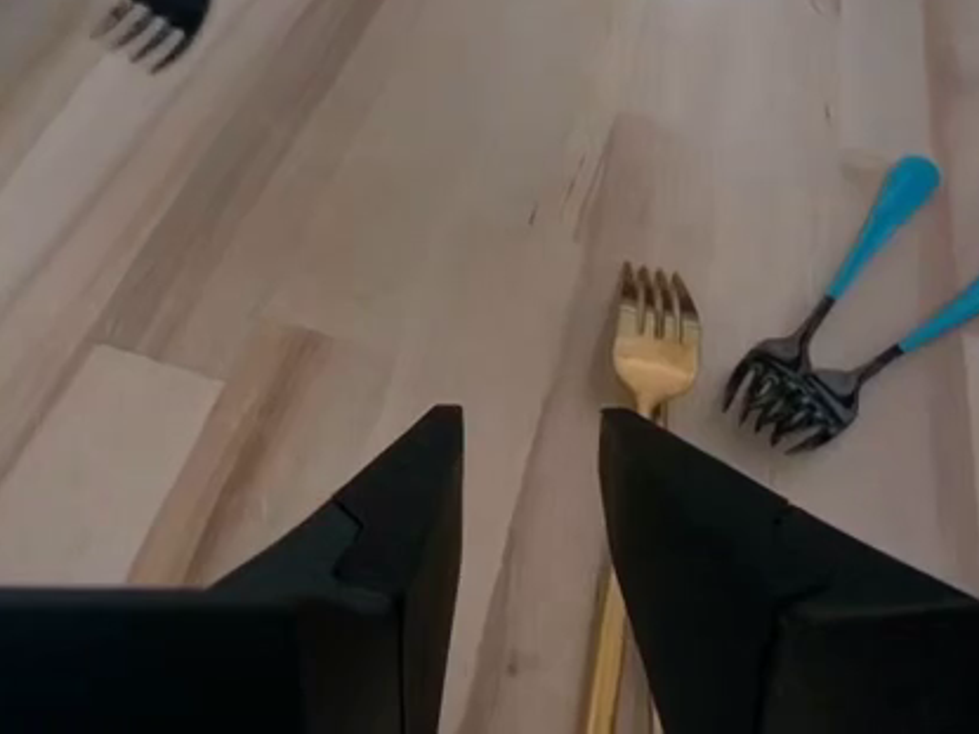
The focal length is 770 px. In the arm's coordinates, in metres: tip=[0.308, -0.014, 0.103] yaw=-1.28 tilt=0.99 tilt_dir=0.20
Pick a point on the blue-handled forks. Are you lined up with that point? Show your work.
Blue-handled forks: pixel (977, 296)
Going straight down, the gripper lands at: (453, 639)
Gap right in the image ≈ 0.190 m
Gap up in the image ≈ 0.123 m
Image right, in the arm's axes = (cos(yaw), sin(yaw)) = (cos(-1.28), sin(-1.28)) = (0.287, -0.958)
Image up, in the arm's axes = (-sin(yaw), cos(yaw)) = (0.958, 0.287)
Move = gap right * image right + gap up * image up = 0.190 * (0.287, -0.958) + 0.123 * (0.958, 0.287) = (0.172, -0.147) m
New position = tip + move = (0.308, -0.014) + (0.172, -0.147) = (0.480, -0.161) m
Length of the move = sqrt(0.172^2 + (-0.147)^2) = 0.226 m
Lined up (within 0.02 m)? 0.226 >= 0.02, so no
